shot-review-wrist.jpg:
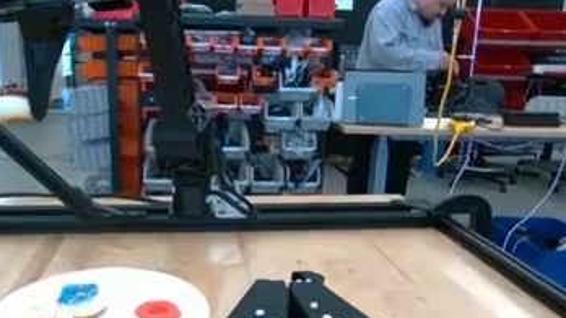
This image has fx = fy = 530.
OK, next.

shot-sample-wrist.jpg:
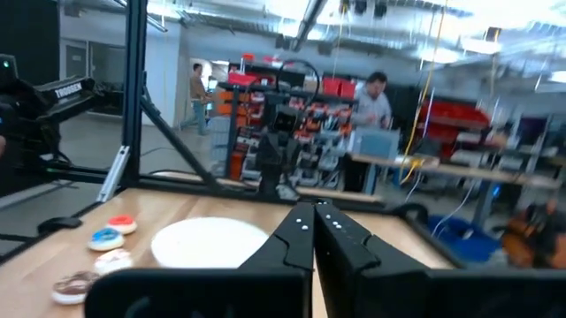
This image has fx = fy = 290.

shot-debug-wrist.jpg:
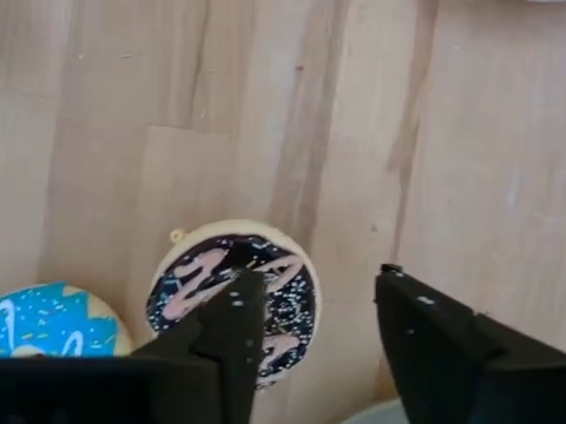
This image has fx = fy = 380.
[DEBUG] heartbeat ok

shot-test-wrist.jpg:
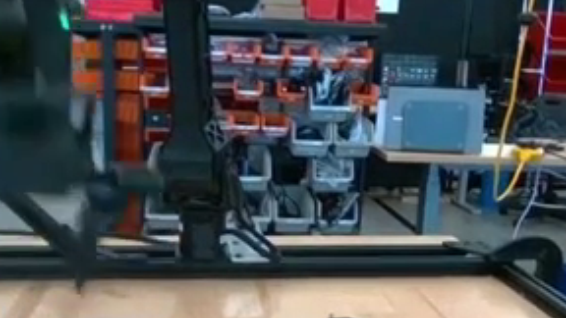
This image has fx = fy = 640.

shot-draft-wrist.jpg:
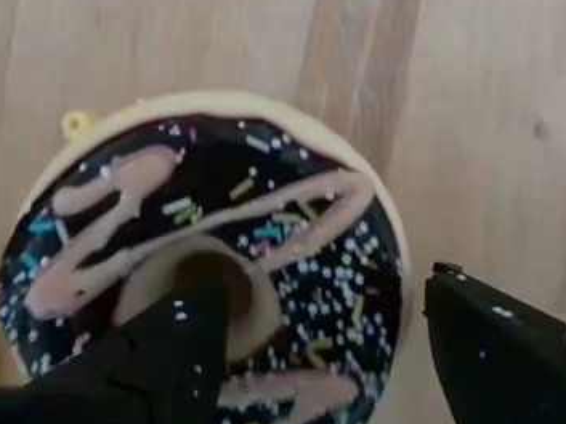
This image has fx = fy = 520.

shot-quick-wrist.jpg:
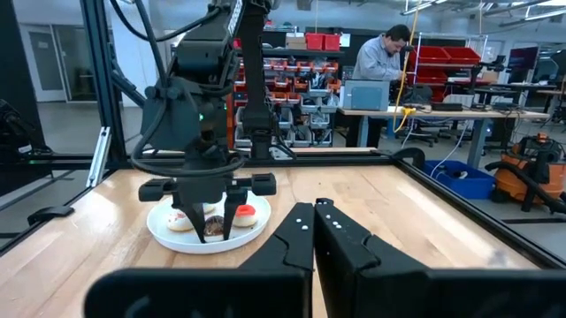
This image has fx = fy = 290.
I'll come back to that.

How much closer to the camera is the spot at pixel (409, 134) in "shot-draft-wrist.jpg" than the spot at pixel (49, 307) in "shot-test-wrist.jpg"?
0.50 metres
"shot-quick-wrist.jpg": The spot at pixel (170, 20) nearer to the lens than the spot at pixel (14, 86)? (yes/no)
no
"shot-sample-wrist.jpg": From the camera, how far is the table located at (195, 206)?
~0.66 metres
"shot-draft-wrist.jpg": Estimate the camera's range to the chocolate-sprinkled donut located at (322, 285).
~0.10 metres
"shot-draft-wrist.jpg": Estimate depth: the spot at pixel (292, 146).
~0.09 metres
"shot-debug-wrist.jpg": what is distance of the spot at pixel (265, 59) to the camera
~0.20 metres
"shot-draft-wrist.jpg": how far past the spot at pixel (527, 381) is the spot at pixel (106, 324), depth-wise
~0.03 metres
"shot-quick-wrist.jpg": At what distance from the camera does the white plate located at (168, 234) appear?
~0.41 metres
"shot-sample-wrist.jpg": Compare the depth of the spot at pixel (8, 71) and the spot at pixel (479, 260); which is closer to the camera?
the spot at pixel (8, 71)
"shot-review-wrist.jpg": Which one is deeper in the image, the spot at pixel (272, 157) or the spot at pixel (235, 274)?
the spot at pixel (272, 157)
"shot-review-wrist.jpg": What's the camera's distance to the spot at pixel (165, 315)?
~0.44 metres
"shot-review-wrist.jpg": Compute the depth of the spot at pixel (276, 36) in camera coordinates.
~2.51 metres
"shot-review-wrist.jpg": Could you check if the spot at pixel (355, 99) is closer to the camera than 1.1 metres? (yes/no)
no
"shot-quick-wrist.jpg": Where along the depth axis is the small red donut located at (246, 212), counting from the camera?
~0.45 metres
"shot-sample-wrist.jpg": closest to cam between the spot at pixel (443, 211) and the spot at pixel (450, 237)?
the spot at pixel (450, 237)
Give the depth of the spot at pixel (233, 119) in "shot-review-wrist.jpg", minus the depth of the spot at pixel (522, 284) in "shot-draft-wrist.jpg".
2.26 metres
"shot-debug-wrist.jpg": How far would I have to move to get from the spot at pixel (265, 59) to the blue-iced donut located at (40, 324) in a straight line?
~0.17 metres
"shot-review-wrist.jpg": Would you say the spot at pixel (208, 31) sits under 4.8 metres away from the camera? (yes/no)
yes
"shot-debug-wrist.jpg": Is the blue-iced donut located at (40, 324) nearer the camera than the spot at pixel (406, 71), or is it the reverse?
the blue-iced donut located at (40, 324)
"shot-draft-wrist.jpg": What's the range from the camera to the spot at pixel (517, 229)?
~0.12 metres
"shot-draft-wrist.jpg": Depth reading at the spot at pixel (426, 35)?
~0.11 metres
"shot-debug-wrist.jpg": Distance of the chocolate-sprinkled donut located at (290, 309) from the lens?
~0.18 metres
